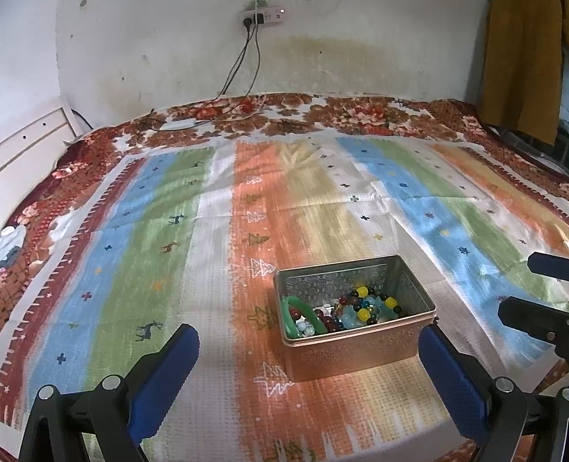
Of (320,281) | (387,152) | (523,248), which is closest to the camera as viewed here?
(320,281)

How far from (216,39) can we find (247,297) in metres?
1.082

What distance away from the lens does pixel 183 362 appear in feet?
0.303

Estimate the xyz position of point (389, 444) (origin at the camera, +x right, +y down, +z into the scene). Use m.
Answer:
(0.086, 0.180, 0.165)

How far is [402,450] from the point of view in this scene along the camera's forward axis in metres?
0.158

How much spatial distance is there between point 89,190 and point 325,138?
28.47 inches

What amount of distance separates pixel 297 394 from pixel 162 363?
181mm

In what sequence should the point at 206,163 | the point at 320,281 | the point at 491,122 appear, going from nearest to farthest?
the point at 320,281
the point at 206,163
the point at 491,122

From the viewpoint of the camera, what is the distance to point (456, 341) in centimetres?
24.0

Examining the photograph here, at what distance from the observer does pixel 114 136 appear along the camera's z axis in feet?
2.982

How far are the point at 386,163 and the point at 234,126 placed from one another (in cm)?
54.8

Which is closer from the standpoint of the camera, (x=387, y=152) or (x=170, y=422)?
(x=170, y=422)

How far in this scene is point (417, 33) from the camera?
935 millimetres

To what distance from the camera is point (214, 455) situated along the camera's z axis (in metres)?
0.165

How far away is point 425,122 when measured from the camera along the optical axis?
3.244 ft

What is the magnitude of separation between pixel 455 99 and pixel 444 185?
976 millimetres

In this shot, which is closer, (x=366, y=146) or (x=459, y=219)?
(x=459, y=219)

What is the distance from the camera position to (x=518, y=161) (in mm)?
766

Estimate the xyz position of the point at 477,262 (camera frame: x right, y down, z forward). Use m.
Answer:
(0.310, 0.046, 0.358)

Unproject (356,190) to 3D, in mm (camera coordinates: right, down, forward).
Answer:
(143, -81, 527)

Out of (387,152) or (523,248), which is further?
(387,152)

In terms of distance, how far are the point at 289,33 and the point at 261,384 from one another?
1.203m

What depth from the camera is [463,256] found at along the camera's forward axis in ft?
1.214
